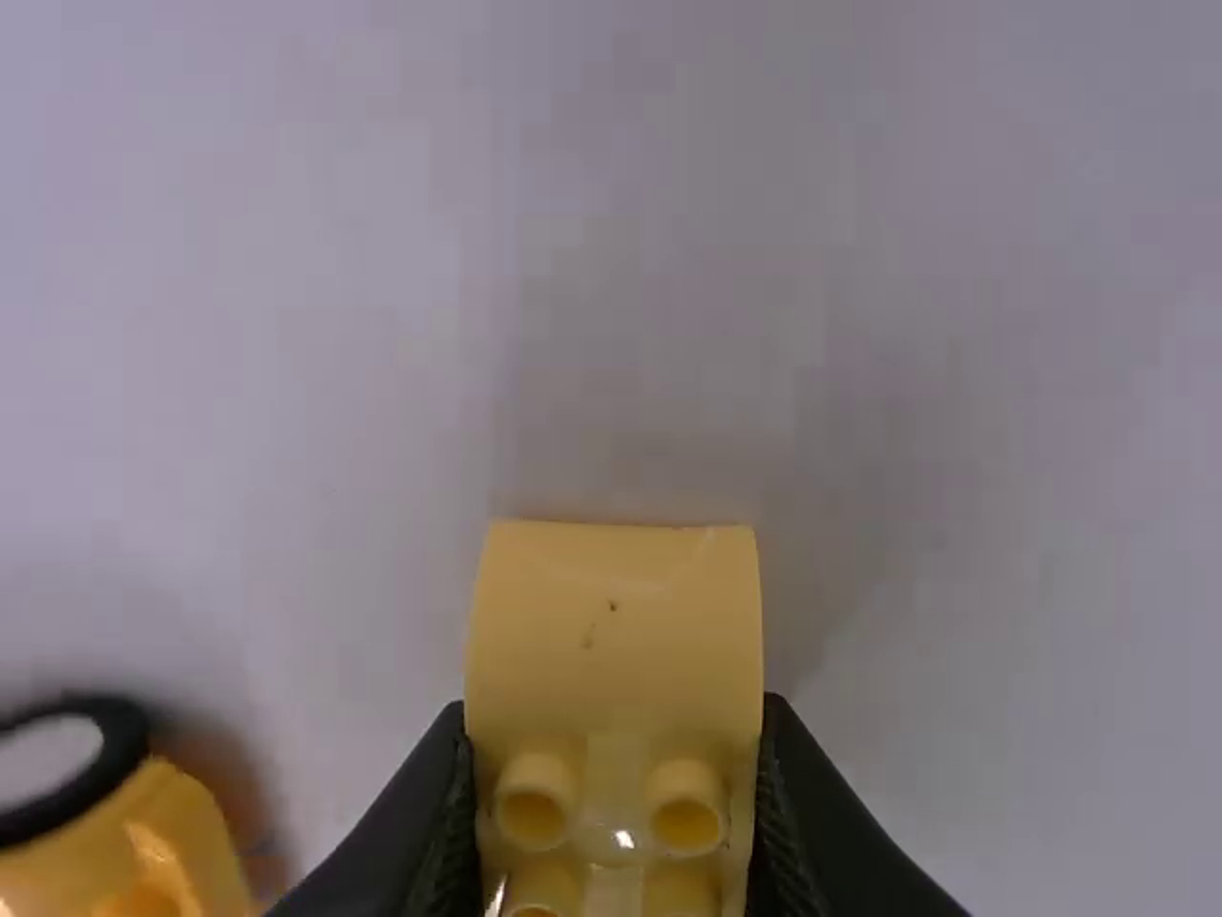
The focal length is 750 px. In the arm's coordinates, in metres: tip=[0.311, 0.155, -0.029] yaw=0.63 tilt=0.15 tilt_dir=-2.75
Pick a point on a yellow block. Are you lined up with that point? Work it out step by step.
Yellow block: pixel (611, 619)
Going straight down, the gripper lands at: (618, 742)
Error right in the image ≈ 0.000 m
Error up in the image ≈ 0.024 m
Image right, in the arm's axes = (cos(yaw), sin(yaw)) = (cos(0.63), sin(0.63)) = (0.808, 0.589)
Image up, in the arm's axes = (-sin(yaw), cos(yaw)) = (-0.589, 0.808)
Move = error right × image right + error up × image up = 0.000 × (0.808, 0.589) + 0.024 × (-0.589, 0.808) = (-0.014, 0.019) m
Target = tip + move = (0.311, 0.155) + (-0.014, 0.019) = (0.297, 0.174) m
Distance to move = √((-0.014)² + 0.019²) = 0.024 m
Lined up (within 0.02 m)? 0.024 ≥ 0.02, so no
